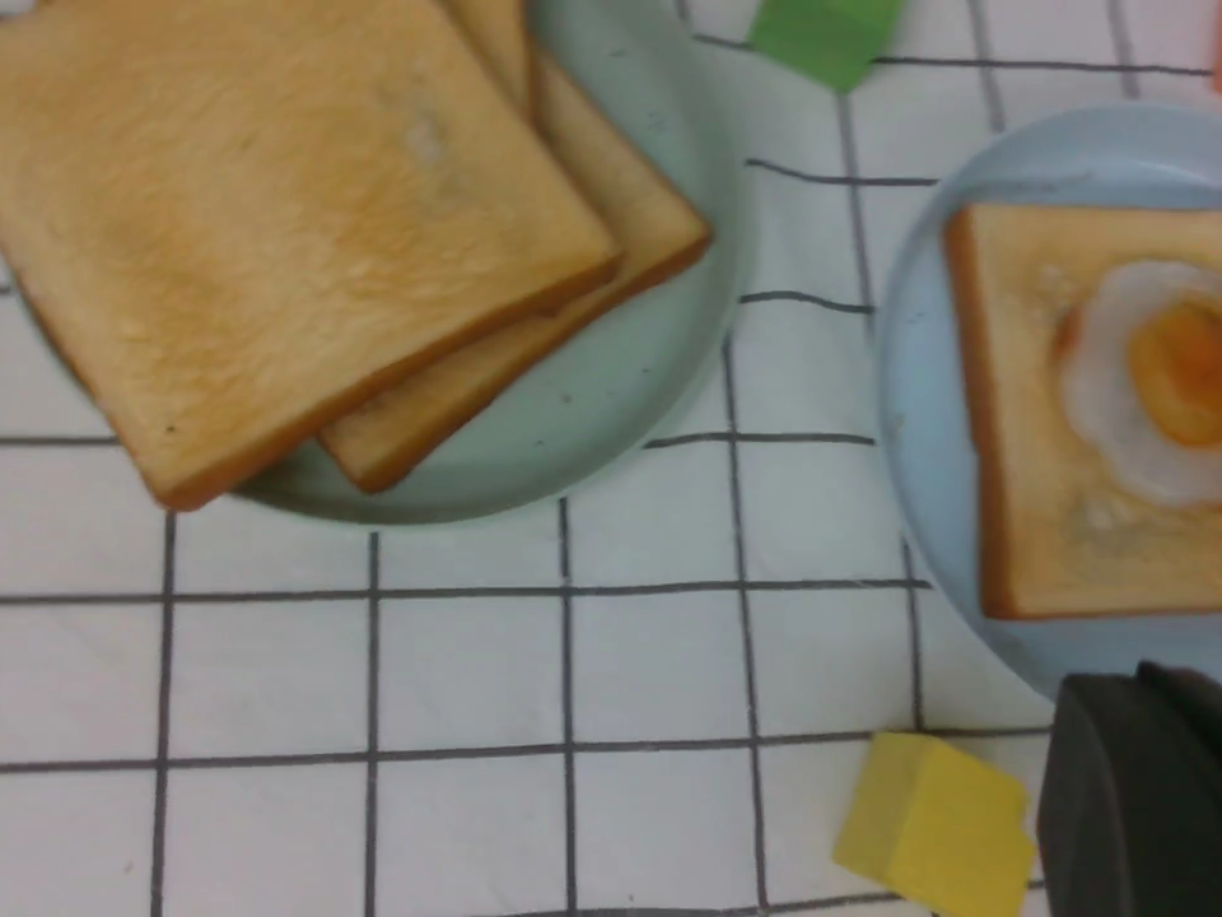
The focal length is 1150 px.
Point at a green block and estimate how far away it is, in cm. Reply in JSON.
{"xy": [840, 40], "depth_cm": 32.5}
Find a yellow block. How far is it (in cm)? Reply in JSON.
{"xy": [931, 838], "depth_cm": 26.7}
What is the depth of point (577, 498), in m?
0.303
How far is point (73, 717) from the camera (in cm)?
27.1
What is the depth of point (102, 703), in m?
0.272
